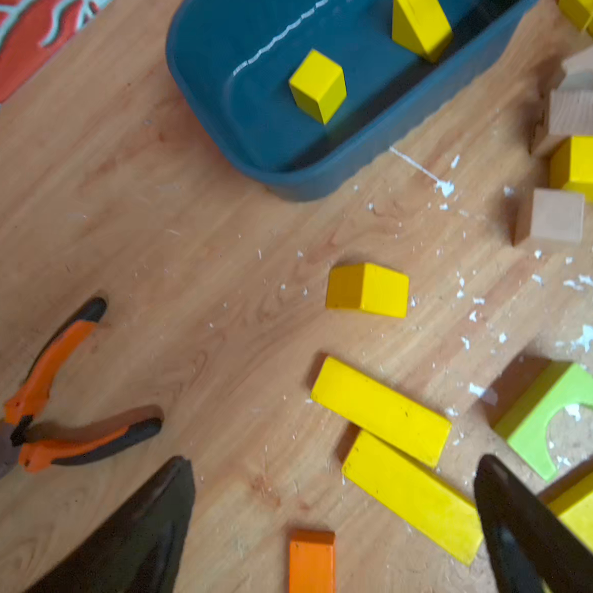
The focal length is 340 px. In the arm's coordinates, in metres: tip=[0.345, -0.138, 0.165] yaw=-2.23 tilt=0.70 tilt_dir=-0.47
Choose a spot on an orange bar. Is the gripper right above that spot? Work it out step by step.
Orange bar: at (313, 545)
Spot straight below the gripper: (363, 406)
Error right in the picture ≈ -0.034 m
Error up in the picture ≈ -0.081 m
Picture right, in the arm's axes = (cos(yaw), sin(yaw)) = (cos(-2.23), sin(-2.23)) = (-0.612, -0.790)
Picture up, in the arm's axes = (-sin(yaw), cos(yaw)) = (0.790, -0.612)
Move = error right × picture right + error up × picture up = -0.034 × (-0.612, -0.790) + (-0.081) × (0.790, -0.612) = (-0.043, 0.076) m
Goal = tip + move = (0.345, -0.138) + (-0.043, 0.076) = (0.302, -0.062) m
Distance to move = √((-0.043)² + 0.076²) = 0.087 m
Lined up (within 0.02 m)? 0.087 ≥ 0.02, so no
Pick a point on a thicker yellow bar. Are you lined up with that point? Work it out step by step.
Thicker yellow bar: at (408, 425)
Spot straight below the gripper: (363, 406)
Error right in the picture ≈ 0.029 m
Error up in the picture ≈ -0.011 m
Picture right, in the arm's axes = (cos(yaw), sin(yaw)) = (cos(-2.23), sin(-2.23)) = (-0.612, -0.790)
Picture up, in the arm's axes = (-sin(yaw), cos(yaw)) = (0.790, -0.612)
Move = error right × picture right + error up × picture up = 0.029 × (-0.612, -0.790) + (-0.011) × (0.790, -0.612) = (-0.026, -0.016) m
Goal = tip + move = (0.345, -0.138) + (-0.026, -0.016) = (0.319, -0.154) m
Distance to move = √((-0.026)² + (-0.016)²) = 0.031 m
Lined up (within 0.02 m)? 0.031 ≥ 0.02, so no
